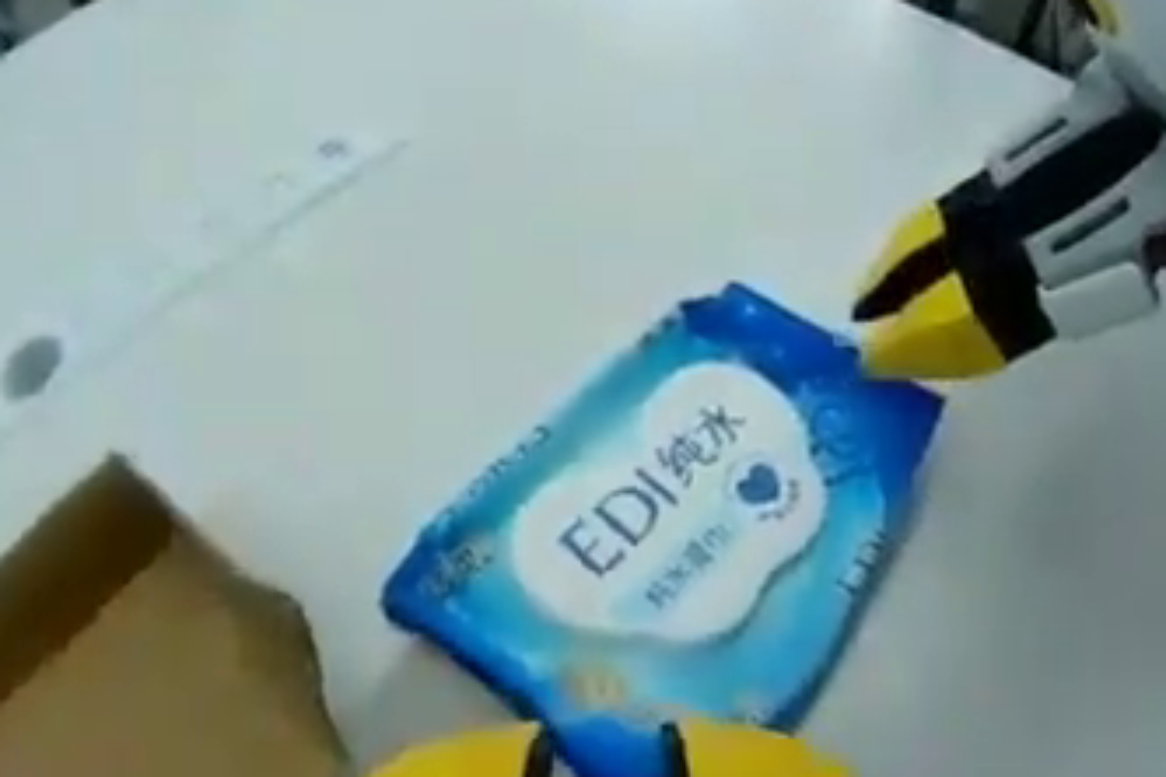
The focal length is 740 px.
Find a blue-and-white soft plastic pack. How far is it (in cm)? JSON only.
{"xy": [663, 561], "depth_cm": 21.5}
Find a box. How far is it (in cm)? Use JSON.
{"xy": [103, 733], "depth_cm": 18.1}
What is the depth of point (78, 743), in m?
0.178
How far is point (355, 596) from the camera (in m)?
0.244
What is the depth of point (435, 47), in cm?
47.6
